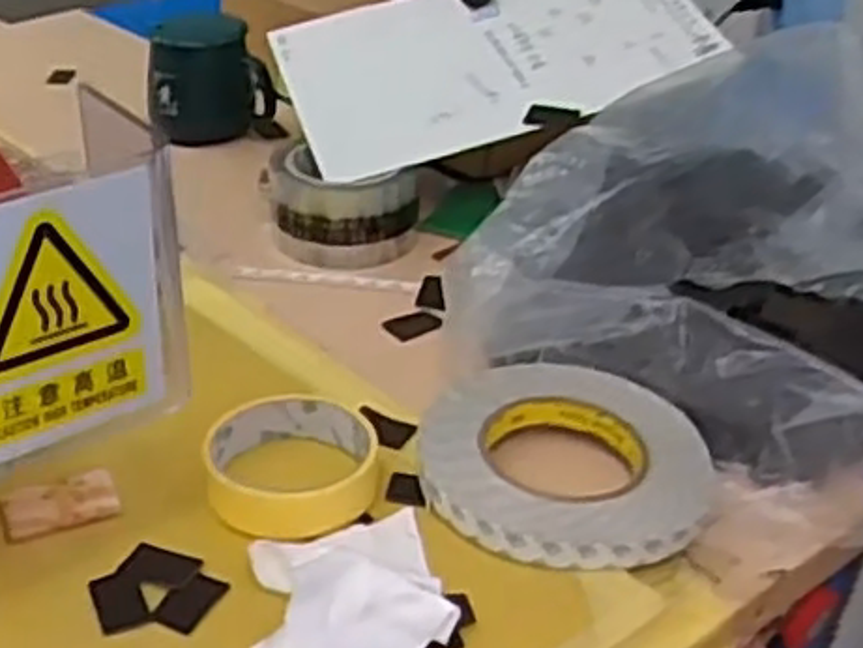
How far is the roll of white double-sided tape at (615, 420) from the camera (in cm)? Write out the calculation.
Edge pixels: (419, 464), (713, 464)
True span: about 14.7 cm
Span in the image = 713 - 419 = 294 px
Focal length: about 1180 px
Distance = focal length * true span / span in the image = 1180 * 14.7 / 294 = 59.0 cm
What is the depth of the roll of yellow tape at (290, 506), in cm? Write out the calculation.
Edge pixels: (204, 467), (379, 467)
True span: about 8.7 cm
Span in the image = 379 - 204 = 175 px
Distance = focal length * true span / span in the image = 1180 * 8.7 / 175 = 58.7 cm
